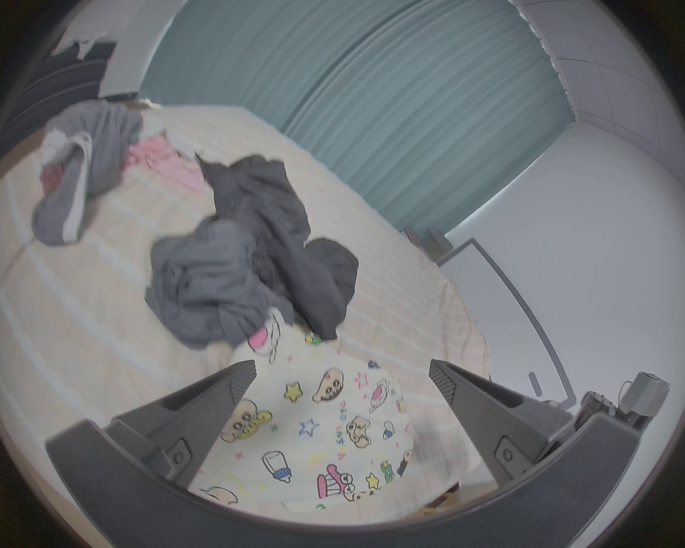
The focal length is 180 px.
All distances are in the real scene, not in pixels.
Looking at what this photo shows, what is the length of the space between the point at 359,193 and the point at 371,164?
0.27 meters

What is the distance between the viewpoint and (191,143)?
1.038 ft

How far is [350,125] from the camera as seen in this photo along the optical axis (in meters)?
1.16

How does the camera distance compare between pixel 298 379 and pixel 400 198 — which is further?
pixel 400 198

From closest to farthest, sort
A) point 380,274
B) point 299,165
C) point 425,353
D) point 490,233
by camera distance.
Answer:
point 425,353
point 380,274
point 299,165
point 490,233

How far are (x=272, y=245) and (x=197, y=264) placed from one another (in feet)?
0.34

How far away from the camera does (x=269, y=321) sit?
178 millimetres

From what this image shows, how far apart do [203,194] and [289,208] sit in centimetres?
18.0

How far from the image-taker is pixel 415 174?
1.40 metres

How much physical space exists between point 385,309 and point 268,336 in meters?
0.39

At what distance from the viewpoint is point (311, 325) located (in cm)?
26.1

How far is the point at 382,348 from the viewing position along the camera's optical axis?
398 millimetres

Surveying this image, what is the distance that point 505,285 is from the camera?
106.7cm

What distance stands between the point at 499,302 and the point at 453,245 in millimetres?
750

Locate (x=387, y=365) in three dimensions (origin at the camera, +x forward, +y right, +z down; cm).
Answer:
(37.0, 9.8, 19.9)

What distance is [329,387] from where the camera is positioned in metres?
0.21

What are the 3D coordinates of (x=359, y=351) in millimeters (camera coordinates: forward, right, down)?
(344, 32, 151)

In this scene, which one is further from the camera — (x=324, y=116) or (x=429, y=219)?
(x=429, y=219)

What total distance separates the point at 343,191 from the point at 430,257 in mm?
1100

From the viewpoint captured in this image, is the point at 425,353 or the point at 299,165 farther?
the point at 299,165

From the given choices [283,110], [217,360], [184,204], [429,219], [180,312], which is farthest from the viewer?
[429,219]

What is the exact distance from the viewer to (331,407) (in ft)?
0.65

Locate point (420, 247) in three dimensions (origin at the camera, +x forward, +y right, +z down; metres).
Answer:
(1.630, 0.724, -0.250)
